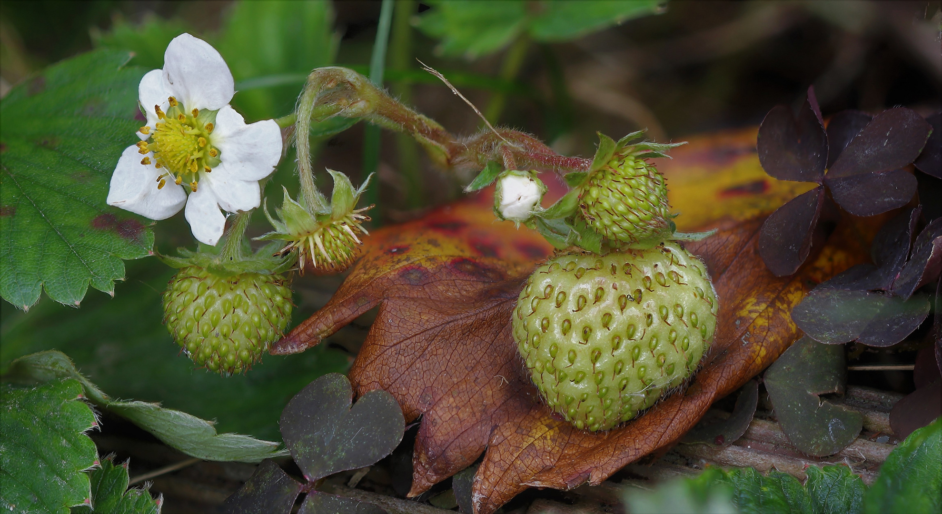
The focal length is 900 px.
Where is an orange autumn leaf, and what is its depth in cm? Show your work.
Pixel: (480, 355)
Edge pixels: (272, 350), (866, 242)
Size in the image = √((866 − 272)² + (350 − 242)²) = 604 px
Physical size ≈ 4.5 cm
Depth = focal length × physical size ÷ size in the image = 900 × 4.5 ÷ 604 = 6.7 cm
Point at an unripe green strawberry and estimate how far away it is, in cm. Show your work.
Pixel: (613, 331)
Edge pixels: (529, 370), (711, 283)
Size in the image = √((711 − 529)² + (370 − 283)²) = 202 px
Physical size ≈ 1.4 cm
Depth = focal length × physical size ÷ size in the image = 900 × 1.4 ÷ 202 = 6.2 cm
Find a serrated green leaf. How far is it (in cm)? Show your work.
Pixel: (151, 415)
Edge pixels: (15, 361), (281, 455)
Size in the image = √((281 − 15)² + (455 − 361)²) = 282 px
Physical size ≈ 2.1 cm
Depth = focal length × physical size ÷ size in the image = 900 × 2.1 ÷ 282 = 6.7 cm
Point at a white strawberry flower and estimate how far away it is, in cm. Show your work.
Pixel: (194, 145)
Edge pixels: (194, 235), (196, 38)
Size in the image = √((196 − 194)² + (235 − 38)²) = 197 px
Physical size ≈ 1.4 cm
Depth = focal length × physical size ÷ size in the image = 900 × 1.4 ÷ 197 = 6.4 cm
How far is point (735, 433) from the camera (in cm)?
6.4
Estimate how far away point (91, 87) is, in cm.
8.1
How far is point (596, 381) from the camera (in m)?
0.059
